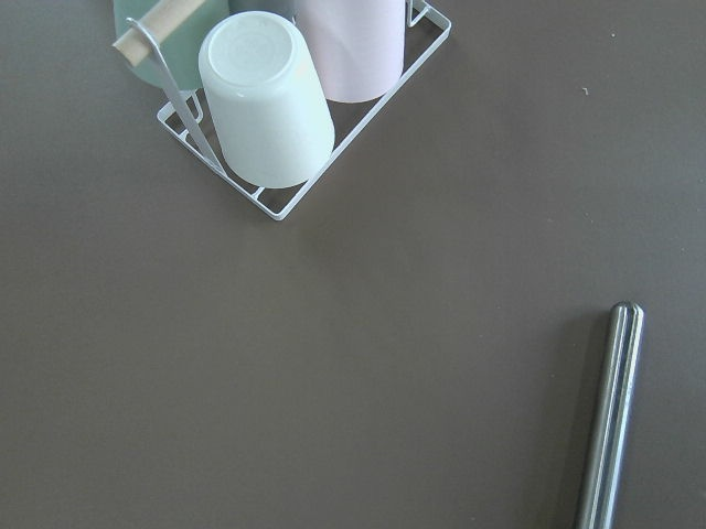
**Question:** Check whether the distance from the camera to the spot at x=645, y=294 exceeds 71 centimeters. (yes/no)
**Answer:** no

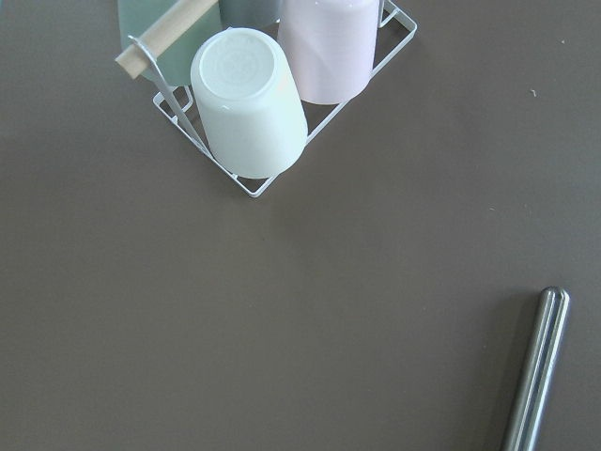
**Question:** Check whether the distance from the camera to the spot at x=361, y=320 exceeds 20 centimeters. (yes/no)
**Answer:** yes

